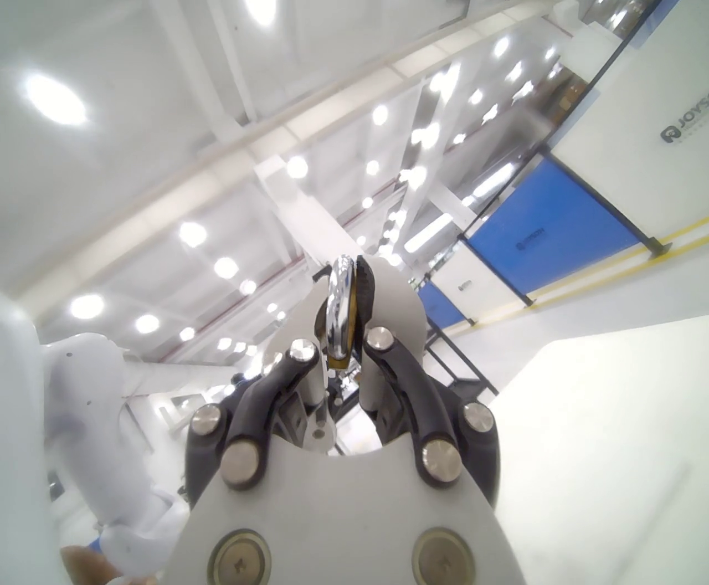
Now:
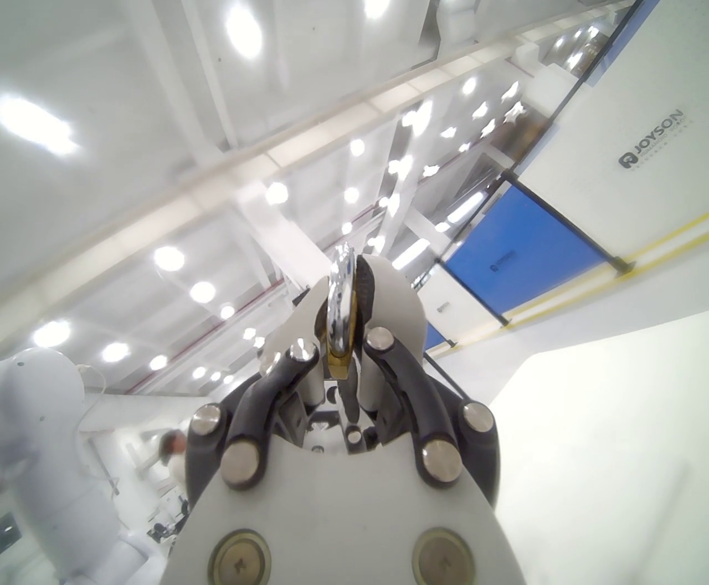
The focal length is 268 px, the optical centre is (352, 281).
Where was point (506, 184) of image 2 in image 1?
[538, 156]
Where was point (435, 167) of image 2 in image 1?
[462, 136]
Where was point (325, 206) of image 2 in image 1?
[345, 180]
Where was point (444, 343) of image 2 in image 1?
[464, 321]
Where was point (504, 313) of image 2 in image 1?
[528, 293]
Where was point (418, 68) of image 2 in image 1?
[446, 28]
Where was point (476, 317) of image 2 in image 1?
[498, 296]
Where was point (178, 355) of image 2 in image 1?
[205, 327]
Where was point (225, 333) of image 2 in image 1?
[248, 307]
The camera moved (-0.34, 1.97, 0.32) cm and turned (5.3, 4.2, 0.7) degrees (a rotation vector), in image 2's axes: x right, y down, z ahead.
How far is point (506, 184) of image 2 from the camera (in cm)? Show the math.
Match in image 1: (538, 156)
Lens distortion: small
Without the rotation = (538, 156) rotated by (-5.3, -4.2, -0.7) degrees = (503, 188)
Parallax in y = 188 - 184 = 4 px, too small to triangulate
Estimated depth ≈ 227.0 cm
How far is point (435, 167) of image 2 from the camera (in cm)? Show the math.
Match in image 1: (462, 136)
Lens distortion: small
Without the rotation = (462, 136) rotated by (-5.3, -4.2, -0.7) degrees = (434, 169)
Parallax in y = 169 - 167 = 2 px, too small to triangulate
Estimated depth ≈ 683.4 cm
